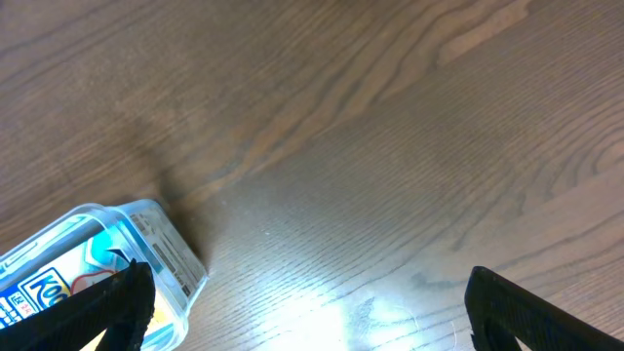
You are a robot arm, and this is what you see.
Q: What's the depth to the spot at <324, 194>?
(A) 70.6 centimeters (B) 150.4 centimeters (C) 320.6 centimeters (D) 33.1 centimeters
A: (D)
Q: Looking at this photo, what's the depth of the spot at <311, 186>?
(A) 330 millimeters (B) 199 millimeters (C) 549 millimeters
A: (A)
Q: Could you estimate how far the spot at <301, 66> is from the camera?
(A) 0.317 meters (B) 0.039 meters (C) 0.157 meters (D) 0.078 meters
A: (A)
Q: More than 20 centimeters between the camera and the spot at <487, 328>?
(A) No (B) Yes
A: (A)
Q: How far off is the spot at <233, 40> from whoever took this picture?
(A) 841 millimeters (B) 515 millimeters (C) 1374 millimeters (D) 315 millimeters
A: (D)
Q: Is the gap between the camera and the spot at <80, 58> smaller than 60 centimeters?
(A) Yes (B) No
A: (A)
